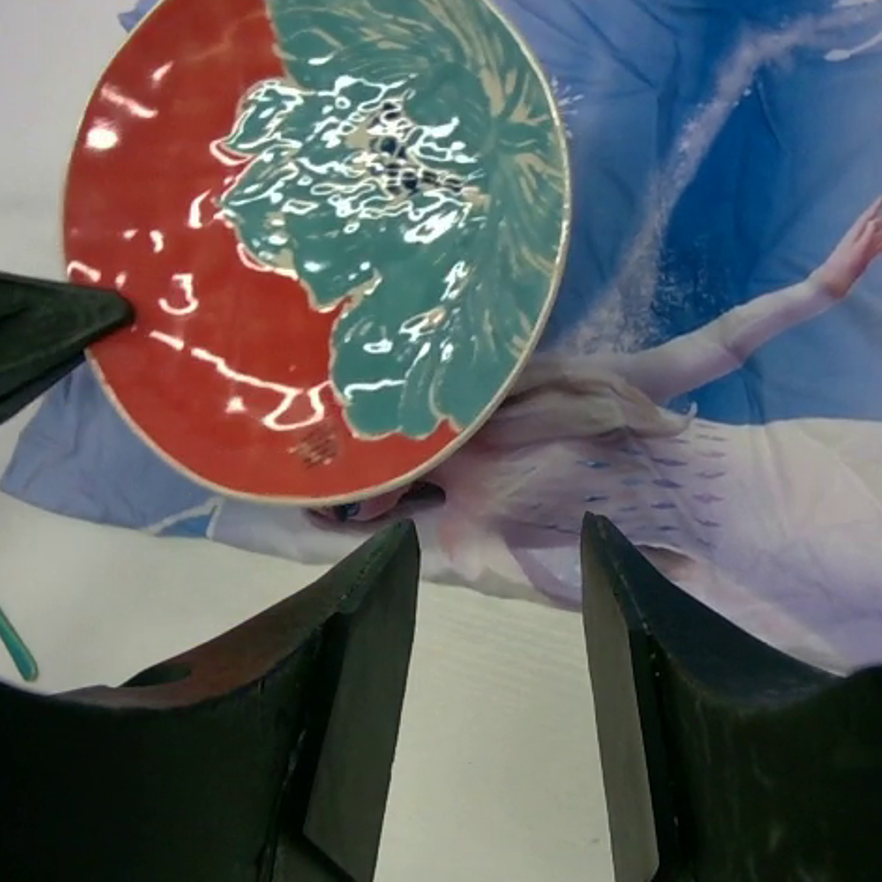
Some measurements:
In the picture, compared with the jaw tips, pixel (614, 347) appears higher.
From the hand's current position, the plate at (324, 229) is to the left.
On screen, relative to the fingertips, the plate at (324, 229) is higher.
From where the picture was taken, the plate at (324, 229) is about 29 centimetres away.
